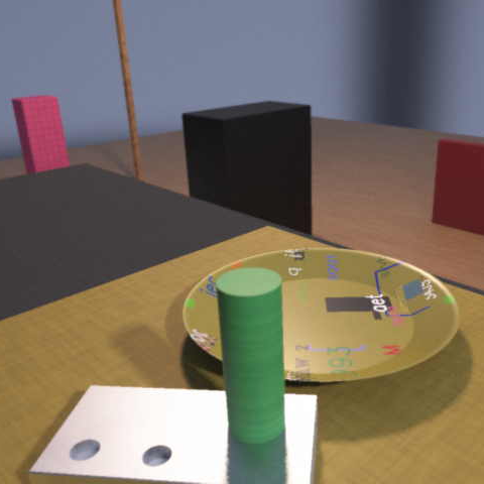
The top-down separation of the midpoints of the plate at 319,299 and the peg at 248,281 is 11.5 cm.
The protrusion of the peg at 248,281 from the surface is 6.6 cm.
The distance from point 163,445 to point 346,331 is 13.7 cm.
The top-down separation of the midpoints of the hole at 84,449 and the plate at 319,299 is 16.0 cm.
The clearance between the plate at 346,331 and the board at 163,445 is 1.0 cm.
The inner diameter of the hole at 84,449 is 1.2 cm.
